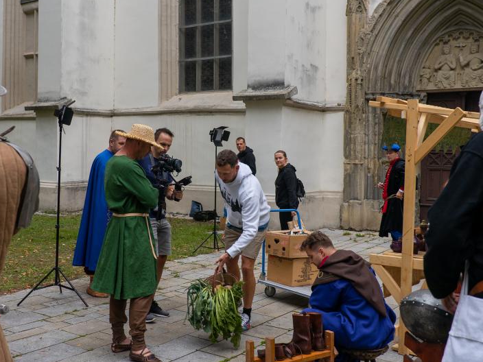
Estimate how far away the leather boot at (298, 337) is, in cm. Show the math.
Edge pixels: (297, 313), (299, 354)
Actual size ≈ 28.4 cm
Size in pixels = √((299 - 297)² + (354 - 313)²) = 41 px
Focal length ≈ 580 px
Depth = focal length × actual size / size in pixels = 580 × 28.4 / 41 = 401.8 cm
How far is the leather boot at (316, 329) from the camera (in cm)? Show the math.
Edge pixels: (312, 311), (320, 350)
Actual size ≈ 27.3 cm
Size in pixels = √((320 - 312)² + (350 - 311)²) = 40 px
Depth = focal length × actual size / size in pixels = 580 × 27.3 / 40 = 395.9 cm
